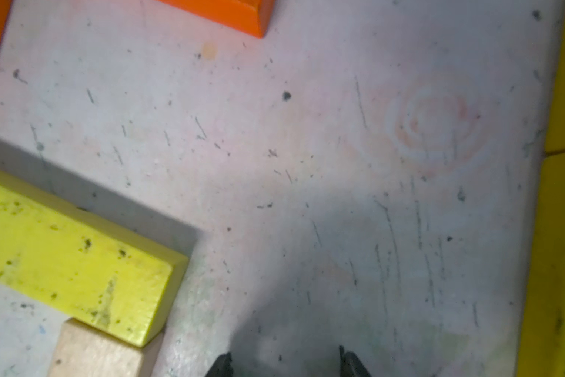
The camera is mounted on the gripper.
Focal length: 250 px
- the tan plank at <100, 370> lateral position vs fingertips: 63 mm left
